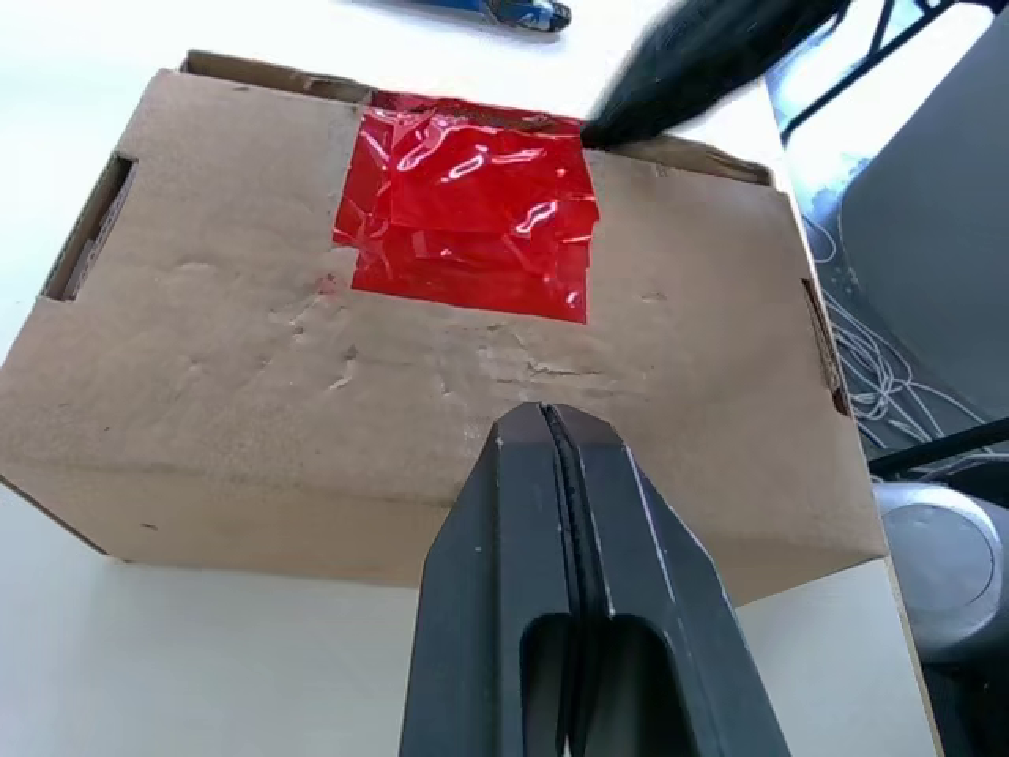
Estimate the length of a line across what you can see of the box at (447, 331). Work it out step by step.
Physical span ~ 15.5 cm
Edges: (41, 296), (836, 365)
Apparent span = sqrt((836 - 41)**2 + (365 - 296)**2) = 798 px
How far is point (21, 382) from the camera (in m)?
0.098
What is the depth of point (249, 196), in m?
0.123
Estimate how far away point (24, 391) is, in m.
0.097
